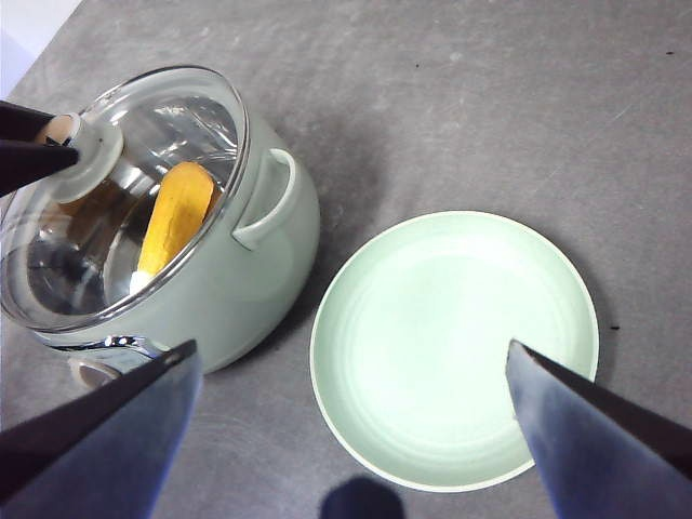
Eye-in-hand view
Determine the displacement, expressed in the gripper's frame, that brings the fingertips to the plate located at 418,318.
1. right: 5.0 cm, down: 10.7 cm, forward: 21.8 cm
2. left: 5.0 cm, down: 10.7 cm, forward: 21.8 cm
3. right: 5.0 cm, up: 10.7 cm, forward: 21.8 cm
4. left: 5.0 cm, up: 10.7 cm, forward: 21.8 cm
1
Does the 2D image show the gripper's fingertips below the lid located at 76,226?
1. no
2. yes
2
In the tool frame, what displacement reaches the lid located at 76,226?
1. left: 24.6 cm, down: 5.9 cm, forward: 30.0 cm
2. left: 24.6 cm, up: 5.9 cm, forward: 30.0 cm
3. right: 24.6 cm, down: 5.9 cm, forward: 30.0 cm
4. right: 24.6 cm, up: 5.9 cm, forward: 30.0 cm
1
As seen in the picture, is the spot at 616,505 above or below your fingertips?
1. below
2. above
1
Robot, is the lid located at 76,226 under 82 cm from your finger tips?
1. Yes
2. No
1
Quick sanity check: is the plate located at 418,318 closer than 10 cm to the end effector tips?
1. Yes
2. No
2
